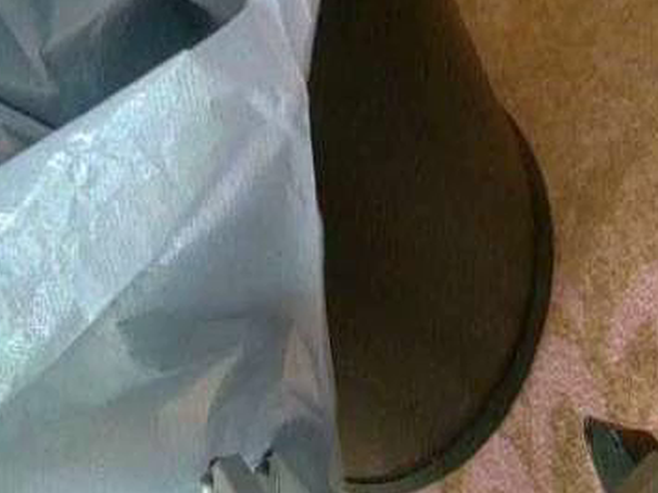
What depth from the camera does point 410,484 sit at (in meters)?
0.353

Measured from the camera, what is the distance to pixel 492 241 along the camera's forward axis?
0.948 ft

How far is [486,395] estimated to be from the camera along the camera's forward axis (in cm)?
32.7

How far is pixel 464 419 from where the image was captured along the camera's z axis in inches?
12.85

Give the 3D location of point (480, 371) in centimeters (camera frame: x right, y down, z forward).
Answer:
(8.2, 5.0, 31.3)

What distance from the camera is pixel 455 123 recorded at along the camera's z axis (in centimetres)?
25.0

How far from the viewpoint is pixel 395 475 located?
1.137ft

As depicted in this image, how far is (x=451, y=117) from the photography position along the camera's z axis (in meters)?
0.247

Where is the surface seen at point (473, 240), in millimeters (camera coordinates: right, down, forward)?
(69, -2, 276)

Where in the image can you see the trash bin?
(416, 195)

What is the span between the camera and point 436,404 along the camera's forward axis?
0.306 m

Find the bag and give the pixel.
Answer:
(65, 175)
